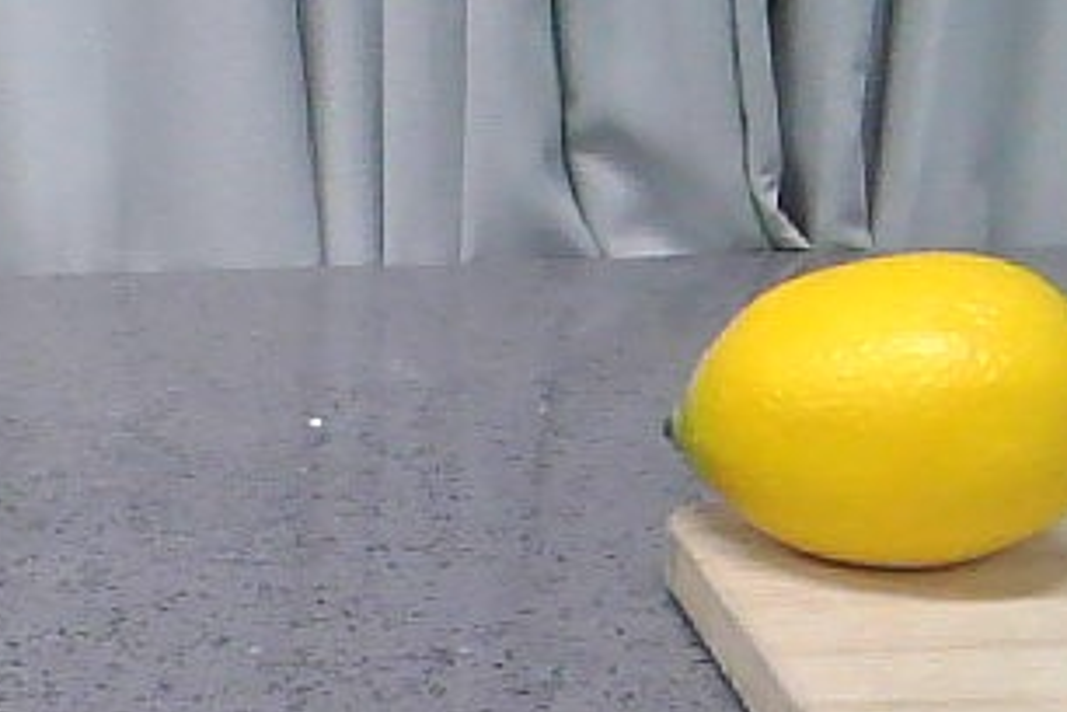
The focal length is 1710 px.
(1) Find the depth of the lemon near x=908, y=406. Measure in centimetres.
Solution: Roughly 34.3 cm.
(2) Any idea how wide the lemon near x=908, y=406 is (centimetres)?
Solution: I'd say 7.5 cm.
